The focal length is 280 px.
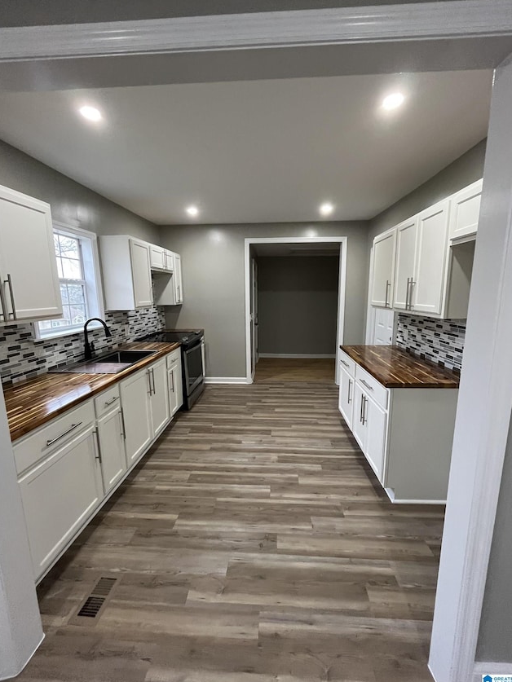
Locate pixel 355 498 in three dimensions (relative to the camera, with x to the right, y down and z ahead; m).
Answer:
(0.76, 1.19, 2.15)

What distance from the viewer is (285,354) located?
6.73 m

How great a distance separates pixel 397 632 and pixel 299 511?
810 millimetres

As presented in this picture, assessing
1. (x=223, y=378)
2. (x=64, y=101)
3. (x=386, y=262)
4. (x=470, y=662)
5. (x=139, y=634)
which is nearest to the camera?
(x=470, y=662)

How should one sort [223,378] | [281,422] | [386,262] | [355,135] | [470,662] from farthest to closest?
1. [223,378]
2. [281,422]
3. [386,262]
4. [355,135]
5. [470,662]

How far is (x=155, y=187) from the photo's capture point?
2874 millimetres

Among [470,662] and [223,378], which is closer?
[470,662]

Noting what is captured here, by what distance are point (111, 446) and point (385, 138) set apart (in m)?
2.94

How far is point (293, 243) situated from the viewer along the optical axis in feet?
14.5

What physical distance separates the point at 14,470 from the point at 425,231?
2.76 meters

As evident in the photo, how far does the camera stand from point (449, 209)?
182 centimetres

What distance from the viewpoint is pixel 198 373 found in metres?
4.24

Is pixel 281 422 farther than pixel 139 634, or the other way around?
pixel 281 422

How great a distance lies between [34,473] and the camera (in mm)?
1425

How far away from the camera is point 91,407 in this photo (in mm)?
1872

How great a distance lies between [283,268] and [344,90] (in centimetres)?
492

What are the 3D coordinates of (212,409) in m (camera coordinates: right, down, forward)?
(-0.58, 0.91, 3.82)

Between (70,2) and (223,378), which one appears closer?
(70,2)

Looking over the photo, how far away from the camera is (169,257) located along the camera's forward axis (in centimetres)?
411

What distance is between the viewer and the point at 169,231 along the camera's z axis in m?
4.56

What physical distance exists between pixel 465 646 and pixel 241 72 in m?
2.08

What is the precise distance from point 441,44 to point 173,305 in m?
4.43

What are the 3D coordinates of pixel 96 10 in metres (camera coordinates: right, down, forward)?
(-0.43, -0.90, 0.78)
